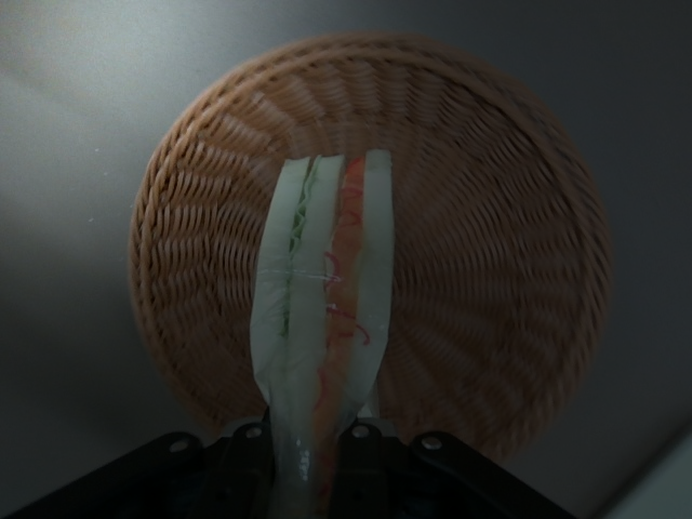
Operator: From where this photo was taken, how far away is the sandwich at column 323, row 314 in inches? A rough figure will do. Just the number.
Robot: 5
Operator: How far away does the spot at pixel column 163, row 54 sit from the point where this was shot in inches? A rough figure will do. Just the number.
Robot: 11
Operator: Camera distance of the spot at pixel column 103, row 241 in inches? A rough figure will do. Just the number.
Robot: 13
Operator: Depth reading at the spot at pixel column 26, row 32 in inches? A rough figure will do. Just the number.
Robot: 11
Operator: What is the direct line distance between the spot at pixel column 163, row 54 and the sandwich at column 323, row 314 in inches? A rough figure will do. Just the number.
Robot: 10
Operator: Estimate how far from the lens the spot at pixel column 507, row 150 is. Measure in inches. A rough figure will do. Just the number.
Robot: 10
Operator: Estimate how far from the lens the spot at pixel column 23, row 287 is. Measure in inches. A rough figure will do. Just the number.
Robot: 13
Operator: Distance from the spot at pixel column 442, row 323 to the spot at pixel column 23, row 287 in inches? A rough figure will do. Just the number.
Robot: 13
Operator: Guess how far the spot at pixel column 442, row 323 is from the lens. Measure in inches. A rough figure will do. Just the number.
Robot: 12
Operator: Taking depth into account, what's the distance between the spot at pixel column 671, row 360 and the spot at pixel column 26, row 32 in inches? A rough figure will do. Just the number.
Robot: 20
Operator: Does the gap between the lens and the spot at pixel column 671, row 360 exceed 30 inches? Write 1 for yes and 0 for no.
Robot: 0
